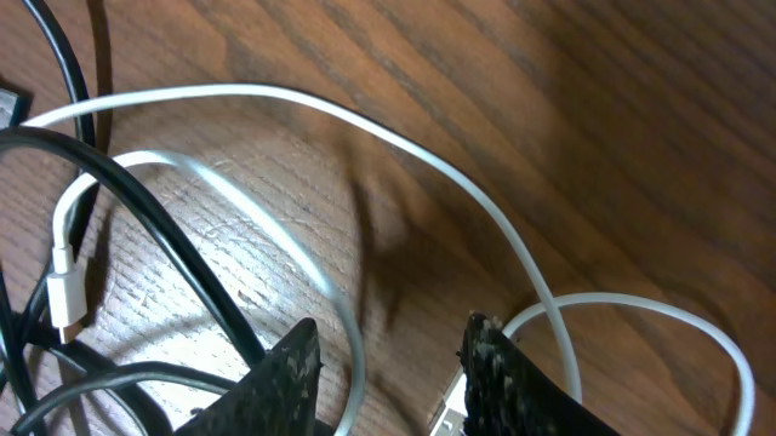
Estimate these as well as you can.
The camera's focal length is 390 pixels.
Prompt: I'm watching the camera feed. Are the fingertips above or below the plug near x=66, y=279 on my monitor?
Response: Below

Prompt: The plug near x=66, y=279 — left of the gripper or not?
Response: Yes

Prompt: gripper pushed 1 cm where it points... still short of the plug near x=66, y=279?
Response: Yes

